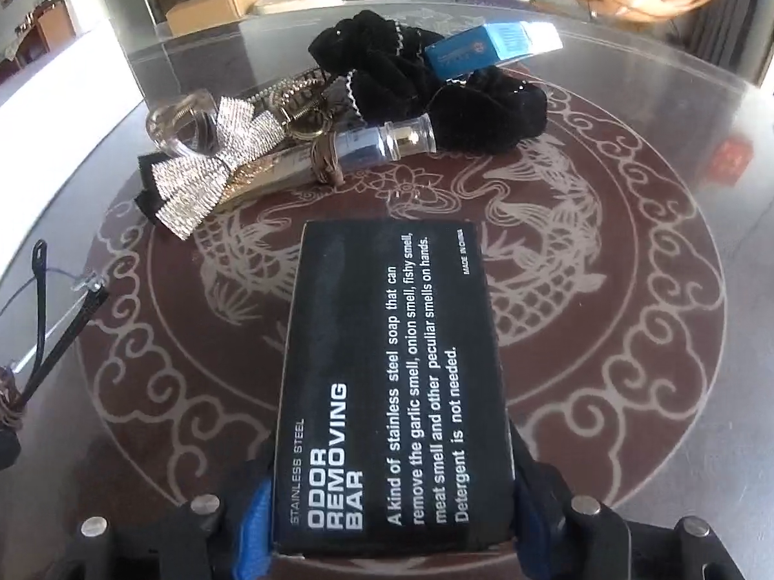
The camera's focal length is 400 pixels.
The distance of the black box seen at (392, 386) from the round table seen at (676, 399) is about 5.0 inches.
The distance of the small blue box seen at (476, 47) from the glittery silver bow seen at (211, 173) is about 6.1 inches.
To fit around the black box seen at (392, 386), the fingers should spread 2.4 inches.
